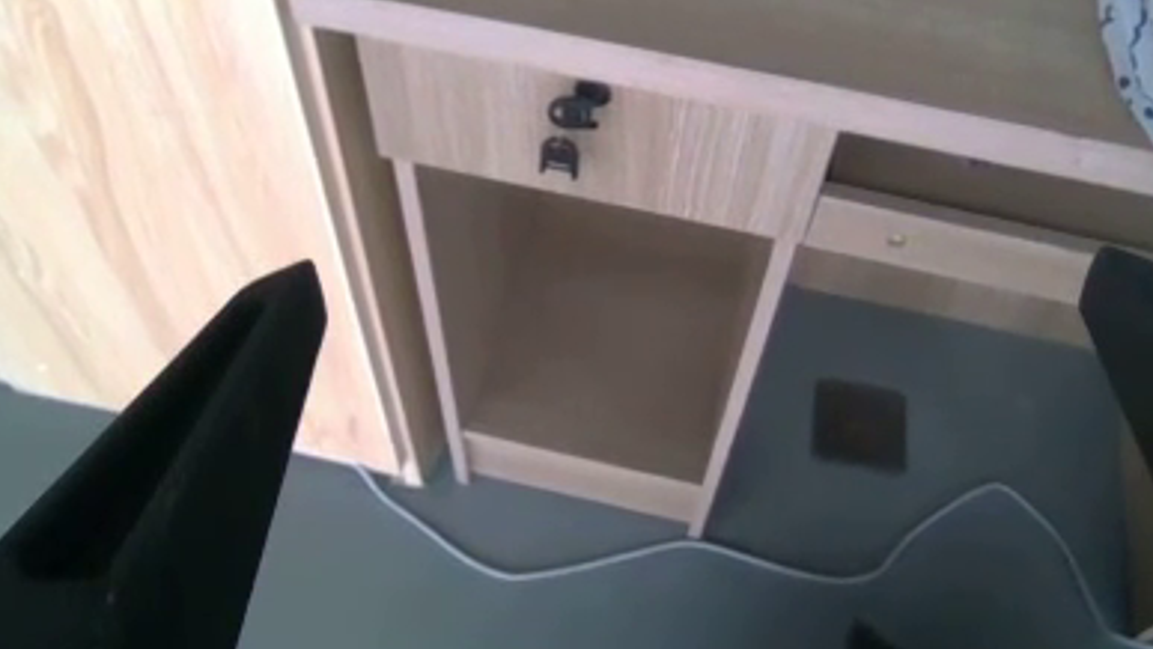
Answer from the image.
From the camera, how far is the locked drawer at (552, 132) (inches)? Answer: 22.8 in.
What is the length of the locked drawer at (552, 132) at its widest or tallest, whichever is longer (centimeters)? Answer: 27.6 cm.
